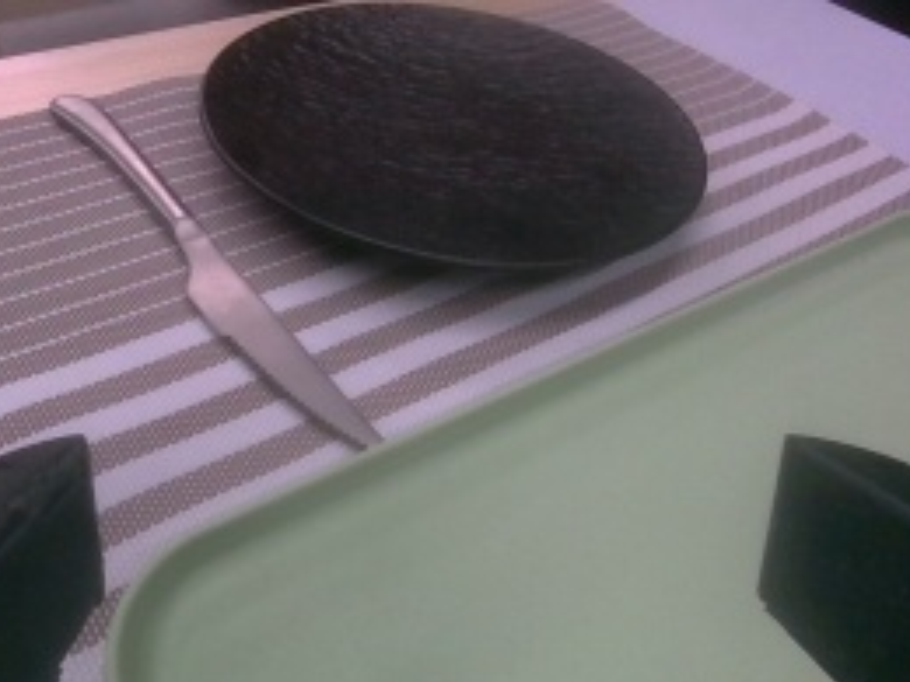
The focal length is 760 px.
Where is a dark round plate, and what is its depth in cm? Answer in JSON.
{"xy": [435, 127], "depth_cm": 32.8}
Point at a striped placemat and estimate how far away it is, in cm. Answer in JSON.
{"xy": [26, 334], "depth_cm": 24.1}
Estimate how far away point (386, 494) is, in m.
0.210
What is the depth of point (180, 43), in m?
0.381
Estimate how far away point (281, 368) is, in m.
0.238
